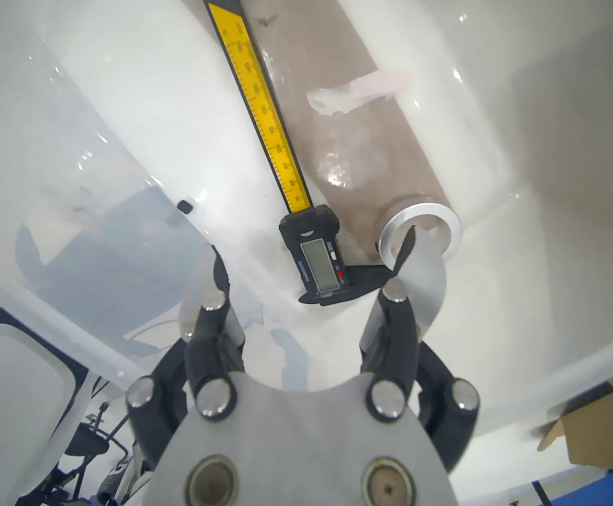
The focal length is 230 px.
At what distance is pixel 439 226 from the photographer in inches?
5.66

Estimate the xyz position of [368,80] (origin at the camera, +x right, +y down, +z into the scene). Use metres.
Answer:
(0.032, -0.083, 0.114)

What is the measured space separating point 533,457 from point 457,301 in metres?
0.395

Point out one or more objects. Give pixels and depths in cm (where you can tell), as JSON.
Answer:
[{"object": "caliper", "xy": [268, 119], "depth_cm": 11.7}, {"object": "smooth silver ring", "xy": [421, 208]}]

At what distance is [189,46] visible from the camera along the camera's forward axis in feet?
0.362

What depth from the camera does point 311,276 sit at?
148mm

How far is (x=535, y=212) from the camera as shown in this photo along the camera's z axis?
0.141 metres

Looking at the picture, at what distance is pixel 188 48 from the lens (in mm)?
111

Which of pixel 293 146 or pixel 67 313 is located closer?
pixel 293 146

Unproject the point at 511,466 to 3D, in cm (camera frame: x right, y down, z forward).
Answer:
(32.7, 35.5, 31.8)

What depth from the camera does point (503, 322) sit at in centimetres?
18.3

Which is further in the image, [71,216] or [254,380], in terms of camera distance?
[71,216]

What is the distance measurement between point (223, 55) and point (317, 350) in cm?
22.1

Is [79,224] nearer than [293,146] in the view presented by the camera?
No

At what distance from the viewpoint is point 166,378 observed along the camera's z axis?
0.074 m

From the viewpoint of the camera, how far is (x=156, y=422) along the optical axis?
0.061 meters

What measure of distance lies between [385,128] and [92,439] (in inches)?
71.15

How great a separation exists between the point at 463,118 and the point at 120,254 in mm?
243
